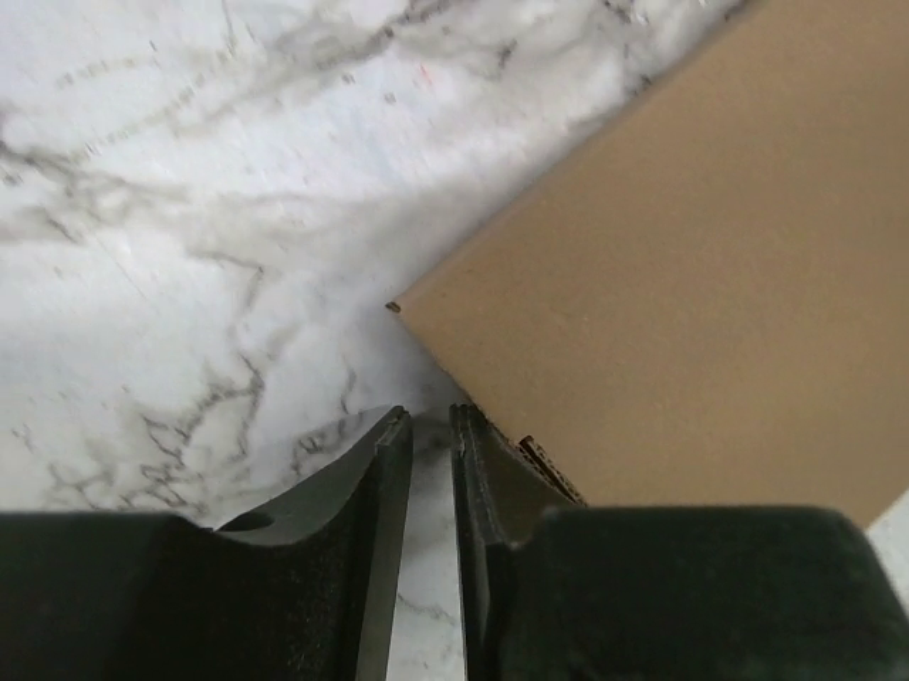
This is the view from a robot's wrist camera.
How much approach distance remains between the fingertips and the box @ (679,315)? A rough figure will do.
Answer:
2 centimeters in the pointing direction.
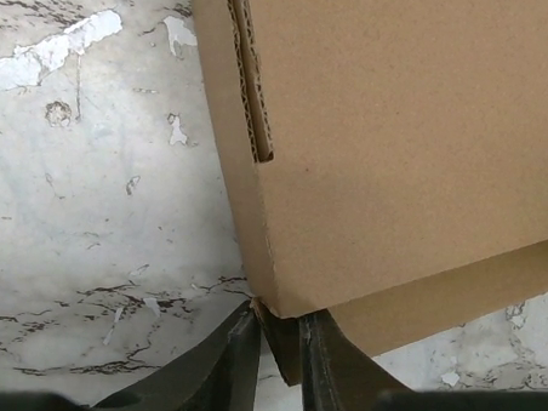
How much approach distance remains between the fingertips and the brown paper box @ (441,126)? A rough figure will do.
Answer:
3 centimeters in the pointing direction.
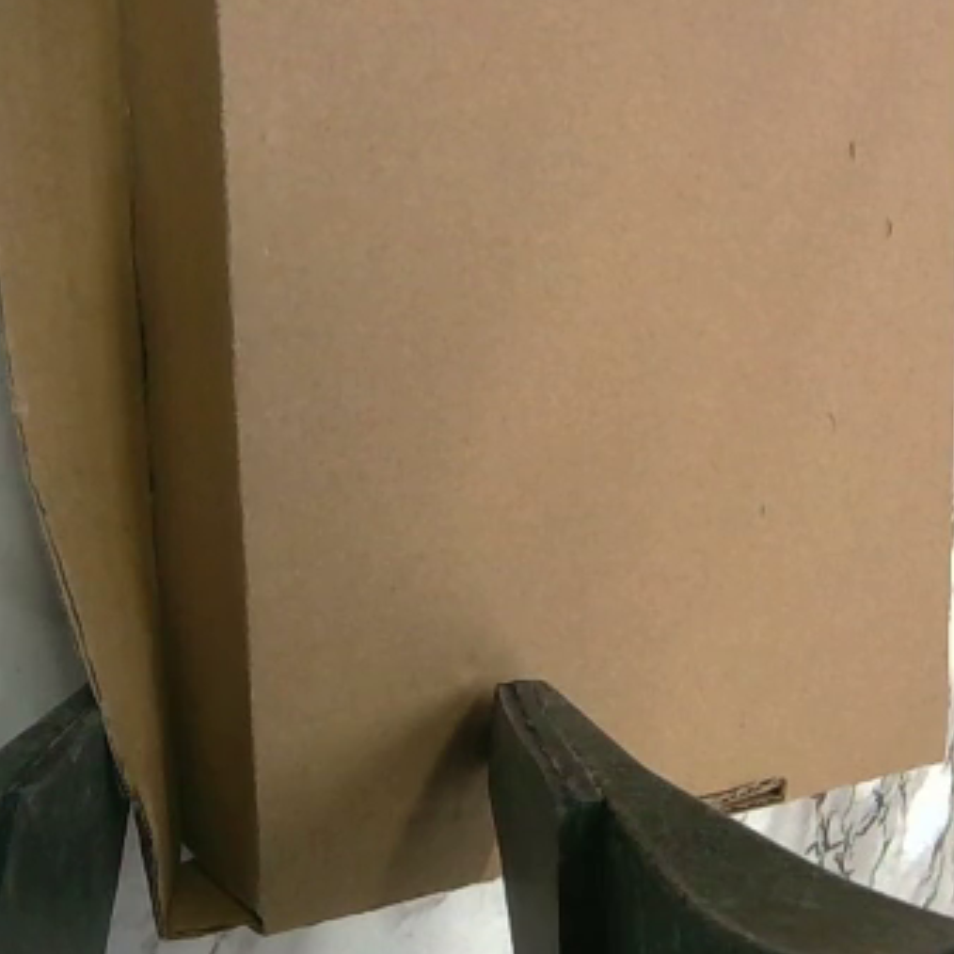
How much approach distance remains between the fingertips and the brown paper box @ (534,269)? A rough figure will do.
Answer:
4 centimeters in the pointing direction.
